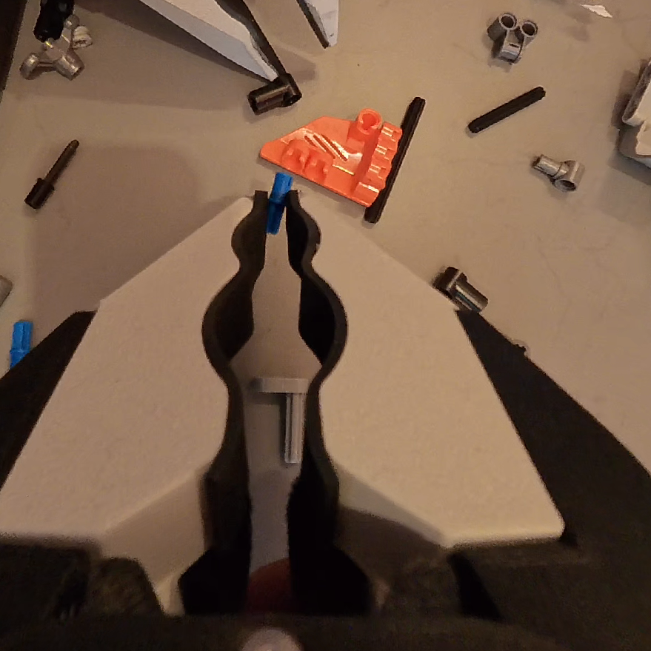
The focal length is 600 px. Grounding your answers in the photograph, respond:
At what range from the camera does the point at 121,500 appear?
0.068 meters

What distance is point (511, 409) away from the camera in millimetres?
82

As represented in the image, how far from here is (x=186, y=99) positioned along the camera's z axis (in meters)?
0.179

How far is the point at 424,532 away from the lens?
0.068 metres

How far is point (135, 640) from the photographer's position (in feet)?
0.176

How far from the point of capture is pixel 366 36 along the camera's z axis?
196 mm

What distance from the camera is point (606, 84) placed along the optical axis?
21.7cm

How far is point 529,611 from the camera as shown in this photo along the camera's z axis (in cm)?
6.3

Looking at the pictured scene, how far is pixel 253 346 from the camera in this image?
0.582 ft
